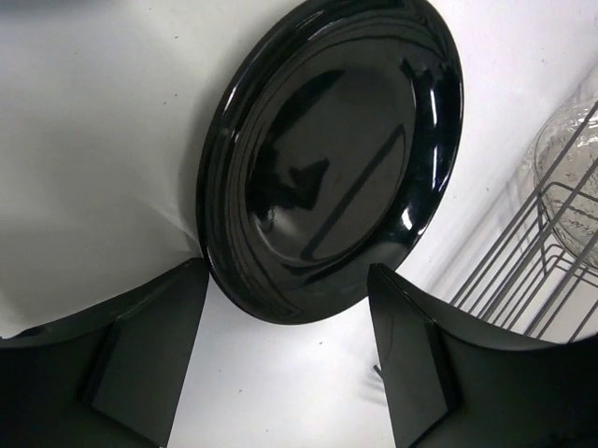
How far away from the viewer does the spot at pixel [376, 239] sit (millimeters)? 204 millimeters
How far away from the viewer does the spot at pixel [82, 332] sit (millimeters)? 74 millimeters
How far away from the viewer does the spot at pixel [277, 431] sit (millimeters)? 245 millimeters
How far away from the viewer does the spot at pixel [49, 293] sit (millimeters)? 119 millimeters
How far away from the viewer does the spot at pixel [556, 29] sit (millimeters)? 251 millimeters
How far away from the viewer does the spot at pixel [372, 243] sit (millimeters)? 203 millimeters
